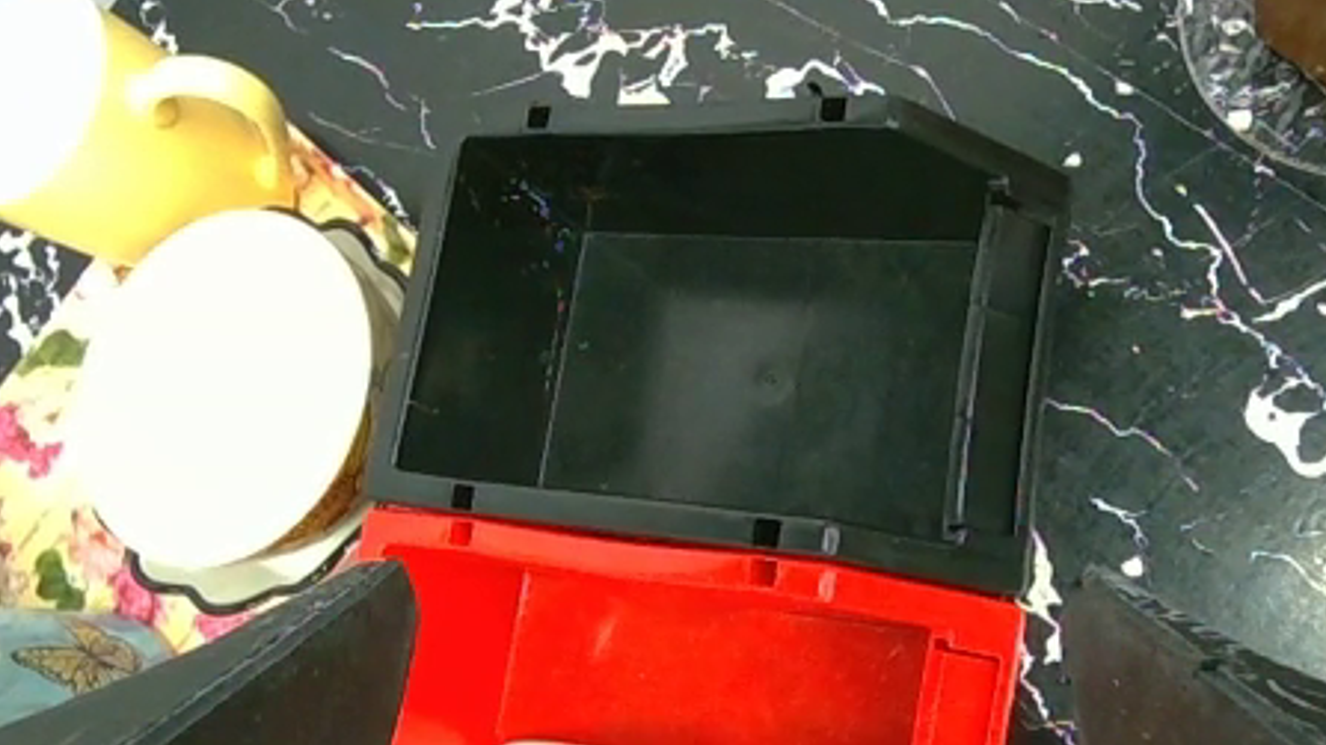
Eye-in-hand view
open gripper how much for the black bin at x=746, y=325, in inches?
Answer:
4.6
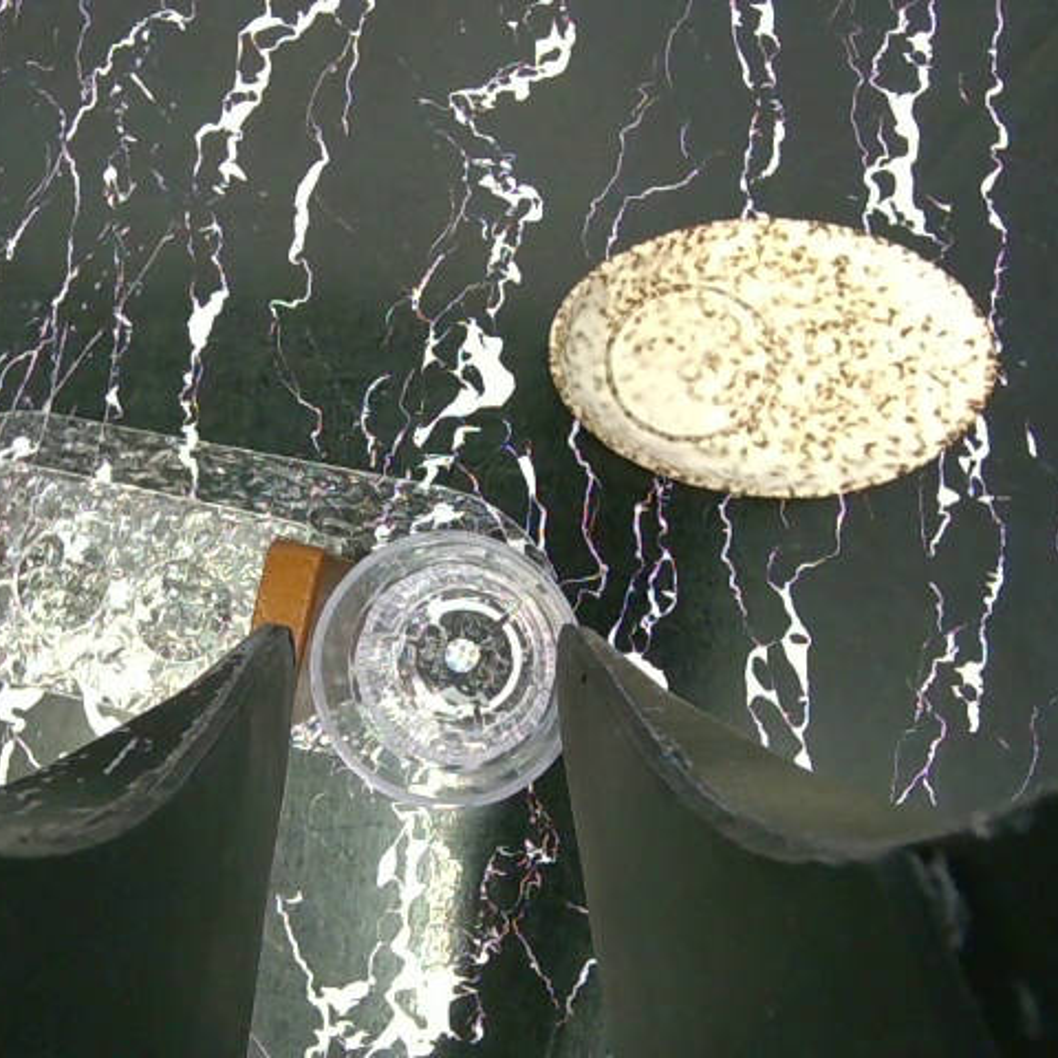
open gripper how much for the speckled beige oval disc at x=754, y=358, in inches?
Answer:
4.5
